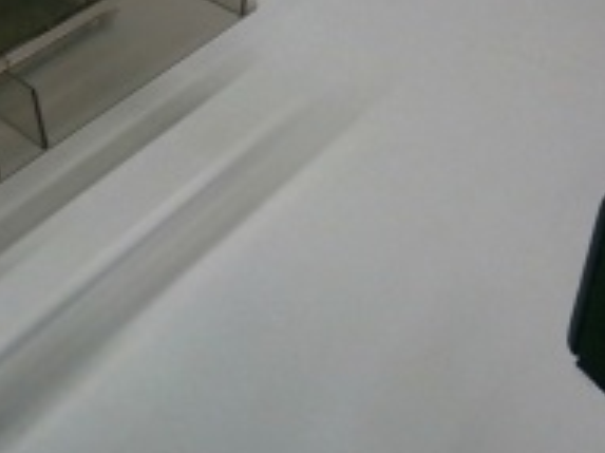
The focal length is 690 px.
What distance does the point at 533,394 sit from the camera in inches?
6.35

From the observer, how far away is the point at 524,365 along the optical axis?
0.17 meters

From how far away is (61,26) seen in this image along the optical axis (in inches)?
5.60

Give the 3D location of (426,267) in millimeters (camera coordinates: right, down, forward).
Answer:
(31, 11, 184)

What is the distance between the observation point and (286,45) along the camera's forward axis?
0.818ft

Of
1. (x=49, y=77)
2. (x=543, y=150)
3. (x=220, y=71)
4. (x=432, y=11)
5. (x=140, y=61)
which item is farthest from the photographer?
(x=432, y=11)

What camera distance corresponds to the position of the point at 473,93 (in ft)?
0.77

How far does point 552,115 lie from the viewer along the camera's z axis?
230mm

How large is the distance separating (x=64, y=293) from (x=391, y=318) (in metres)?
0.08

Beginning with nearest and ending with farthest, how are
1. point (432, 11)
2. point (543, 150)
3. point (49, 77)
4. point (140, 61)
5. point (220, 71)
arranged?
point (49, 77), point (140, 61), point (543, 150), point (220, 71), point (432, 11)

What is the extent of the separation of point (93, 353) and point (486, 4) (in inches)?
7.81

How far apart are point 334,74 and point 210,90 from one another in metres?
0.04

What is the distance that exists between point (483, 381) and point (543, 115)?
0.334ft

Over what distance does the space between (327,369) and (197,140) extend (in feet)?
0.29

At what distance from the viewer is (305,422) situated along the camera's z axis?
15.1 cm

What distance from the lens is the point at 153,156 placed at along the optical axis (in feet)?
0.68

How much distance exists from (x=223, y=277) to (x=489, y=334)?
0.07 meters

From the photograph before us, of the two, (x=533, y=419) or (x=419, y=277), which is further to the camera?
(x=419, y=277)

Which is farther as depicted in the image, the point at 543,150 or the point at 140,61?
the point at 543,150

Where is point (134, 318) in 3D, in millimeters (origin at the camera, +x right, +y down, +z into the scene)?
(-42, 23, 166)

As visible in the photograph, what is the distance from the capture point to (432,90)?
0.23 meters

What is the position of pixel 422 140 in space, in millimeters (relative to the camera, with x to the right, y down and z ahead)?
(35, -26, 218)

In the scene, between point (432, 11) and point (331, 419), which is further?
point (432, 11)
